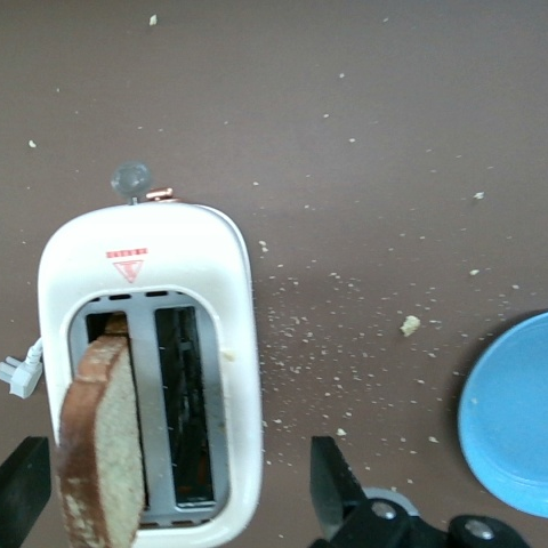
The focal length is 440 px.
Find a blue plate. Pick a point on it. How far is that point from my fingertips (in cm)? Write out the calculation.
Where the fingertips would meet: pixel (181, 446), depth ≈ 16.4 cm
Blue plate: pixel (516, 396), depth ≈ 40.7 cm
Forward = object depth - fingertip depth = 40.7 - 16.4 = 24.3 cm
Right of the fingertips ≈ 29.6 cm
Down from the fingertips ≈ 4.7 cm
Distance = √(forward² + right² + down²) = √(24.3² + 29.6² + 4.7²) = 38.6 cm
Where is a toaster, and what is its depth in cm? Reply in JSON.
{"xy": [161, 262], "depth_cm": 25.2}
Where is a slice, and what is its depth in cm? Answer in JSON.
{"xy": [99, 456], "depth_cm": 20.3}
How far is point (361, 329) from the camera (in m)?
0.415
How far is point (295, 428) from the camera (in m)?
0.430
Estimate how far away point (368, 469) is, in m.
0.431
